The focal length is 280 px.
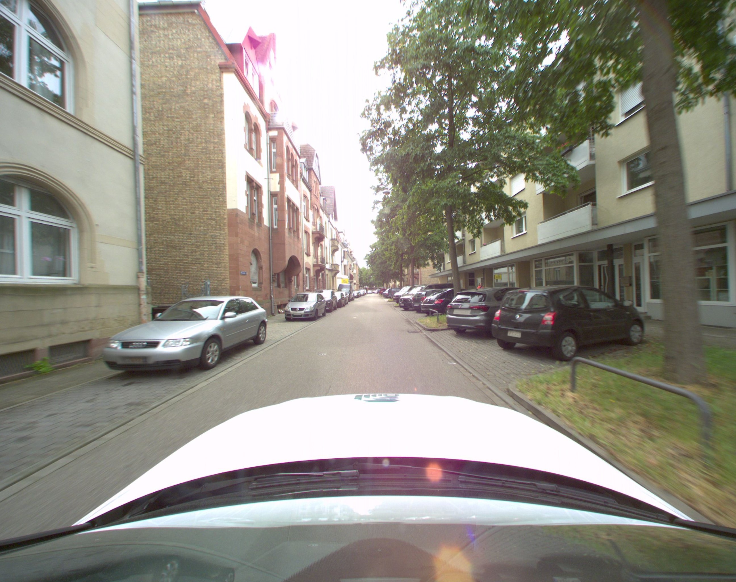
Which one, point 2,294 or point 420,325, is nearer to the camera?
point 2,294

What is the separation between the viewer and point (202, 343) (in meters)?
5.31

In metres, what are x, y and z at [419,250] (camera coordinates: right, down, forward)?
(4.21, -3.49, 24.86)

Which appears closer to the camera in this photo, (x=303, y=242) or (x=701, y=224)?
(x=701, y=224)

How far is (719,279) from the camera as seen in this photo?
8.06 meters

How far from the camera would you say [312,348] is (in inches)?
283

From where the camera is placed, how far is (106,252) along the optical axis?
6724 mm

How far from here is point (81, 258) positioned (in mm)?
6304

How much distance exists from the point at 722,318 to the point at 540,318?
6.80 m

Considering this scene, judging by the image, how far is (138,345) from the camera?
188 inches

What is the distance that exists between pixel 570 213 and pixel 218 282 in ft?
56.0

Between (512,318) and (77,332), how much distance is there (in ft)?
31.1

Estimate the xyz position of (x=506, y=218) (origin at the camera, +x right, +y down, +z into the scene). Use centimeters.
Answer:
(574, -299, 1184)

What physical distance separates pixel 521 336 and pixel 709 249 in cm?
771

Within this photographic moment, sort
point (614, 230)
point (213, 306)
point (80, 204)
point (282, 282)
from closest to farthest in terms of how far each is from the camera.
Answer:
point (80, 204) < point (213, 306) < point (614, 230) < point (282, 282)

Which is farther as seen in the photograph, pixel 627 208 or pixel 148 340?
pixel 627 208

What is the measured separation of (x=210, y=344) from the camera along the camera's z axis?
5587 millimetres

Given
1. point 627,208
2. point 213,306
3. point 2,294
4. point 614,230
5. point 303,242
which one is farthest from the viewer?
point 303,242

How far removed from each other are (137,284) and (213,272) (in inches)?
233

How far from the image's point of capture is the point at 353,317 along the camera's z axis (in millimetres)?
16084

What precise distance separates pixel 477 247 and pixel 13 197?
85.7 feet

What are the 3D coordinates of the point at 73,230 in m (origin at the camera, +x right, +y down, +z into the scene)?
(-6.81, -1.31, 6.27)

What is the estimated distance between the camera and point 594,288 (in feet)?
20.3
